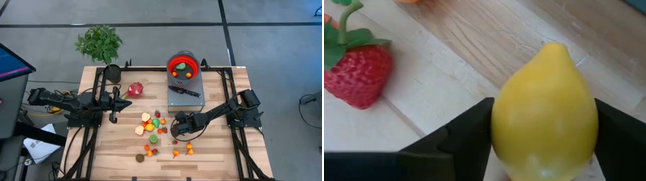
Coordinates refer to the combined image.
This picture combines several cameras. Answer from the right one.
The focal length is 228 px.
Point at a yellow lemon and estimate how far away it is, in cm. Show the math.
Location: (544, 117)
Edge pixels: (514, 74), (575, 177)
Size in the image = √((575 - 514)² + (177 - 74)²) = 120 px
Actual size ≈ 4.6 cm
Depth = focal length · actual size / size in the image = 228 · 4.6 / 120 = 8.7 cm
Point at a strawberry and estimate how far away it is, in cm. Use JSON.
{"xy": [352, 74], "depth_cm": 10.3}
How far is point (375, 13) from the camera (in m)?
0.13
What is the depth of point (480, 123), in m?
0.08
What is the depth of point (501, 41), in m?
0.12
